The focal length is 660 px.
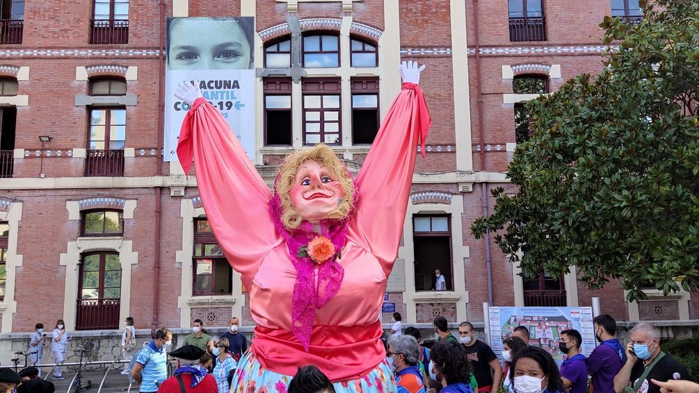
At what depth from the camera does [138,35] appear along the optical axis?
18.0 metres

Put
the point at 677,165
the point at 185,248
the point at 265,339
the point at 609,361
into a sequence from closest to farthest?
the point at 265,339
the point at 609,361
the point at 677,165
the point at 185,248

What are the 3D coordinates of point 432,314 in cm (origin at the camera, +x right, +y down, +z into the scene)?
(212, 302, 1689)

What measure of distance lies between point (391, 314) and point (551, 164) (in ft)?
23.9

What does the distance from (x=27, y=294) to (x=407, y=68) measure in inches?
591

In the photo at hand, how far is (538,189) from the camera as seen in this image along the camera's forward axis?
35.7 feet

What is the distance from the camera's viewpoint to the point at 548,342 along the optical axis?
470 inches

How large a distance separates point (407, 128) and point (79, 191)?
14654mm

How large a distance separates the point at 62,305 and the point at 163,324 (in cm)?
263

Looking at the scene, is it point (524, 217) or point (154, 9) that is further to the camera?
point (154, 9)

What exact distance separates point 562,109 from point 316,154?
24.6ft

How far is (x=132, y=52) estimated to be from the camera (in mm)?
17875

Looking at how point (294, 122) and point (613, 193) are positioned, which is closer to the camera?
point (613, 193)

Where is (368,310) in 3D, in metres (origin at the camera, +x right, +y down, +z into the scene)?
(0.12, 0.70, 4.05)

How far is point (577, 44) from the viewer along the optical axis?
17944 mm

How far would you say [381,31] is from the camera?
17.9 meters

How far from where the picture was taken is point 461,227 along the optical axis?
56.8 ft

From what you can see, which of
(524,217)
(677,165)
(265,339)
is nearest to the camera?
(265,339)

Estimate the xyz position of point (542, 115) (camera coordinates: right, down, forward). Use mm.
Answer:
(3339, -1399, 11345)

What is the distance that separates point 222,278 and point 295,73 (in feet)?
19.2

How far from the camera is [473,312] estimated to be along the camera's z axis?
16.9m

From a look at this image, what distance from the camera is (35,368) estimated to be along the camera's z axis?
615 centimetres

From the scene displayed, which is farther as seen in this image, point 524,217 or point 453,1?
point 453,1
